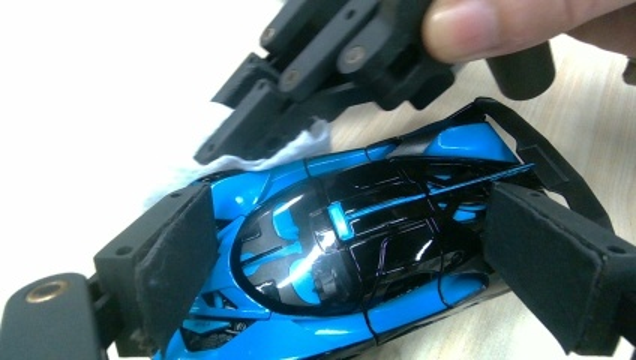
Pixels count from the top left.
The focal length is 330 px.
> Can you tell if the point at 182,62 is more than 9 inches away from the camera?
no
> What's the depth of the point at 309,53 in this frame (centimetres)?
9.3 centimetres
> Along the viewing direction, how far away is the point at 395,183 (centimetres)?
10.3 centimetres
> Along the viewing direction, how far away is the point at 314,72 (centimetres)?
9.0 centimetres
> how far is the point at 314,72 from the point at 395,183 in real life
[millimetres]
42 millimetres
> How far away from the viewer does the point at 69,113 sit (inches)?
5.9 inches
